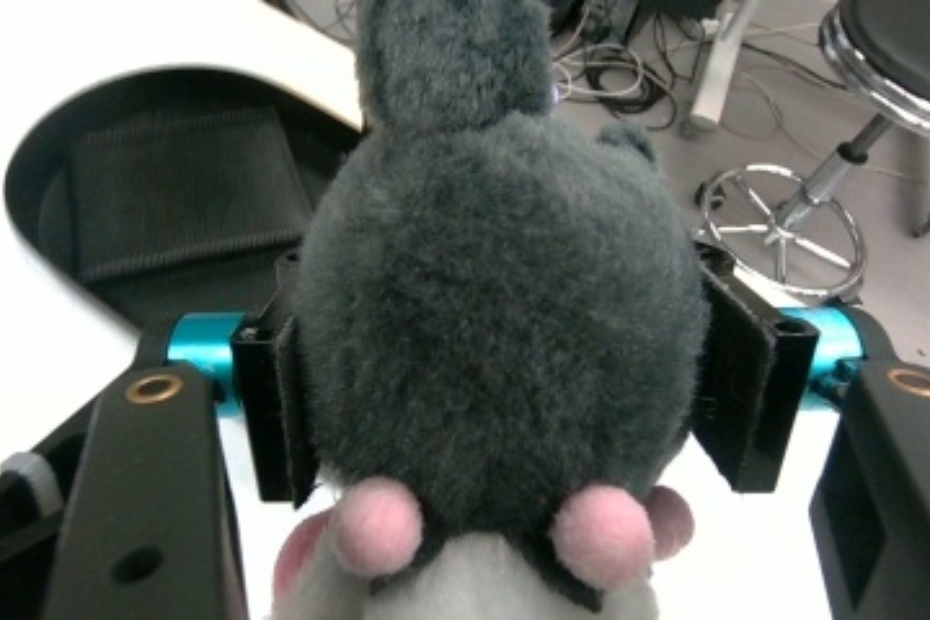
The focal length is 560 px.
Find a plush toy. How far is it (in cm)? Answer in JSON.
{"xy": [502, 303], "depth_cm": 6.5}
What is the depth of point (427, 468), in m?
0.069
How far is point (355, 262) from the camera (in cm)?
6.8
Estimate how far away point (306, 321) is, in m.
0.077
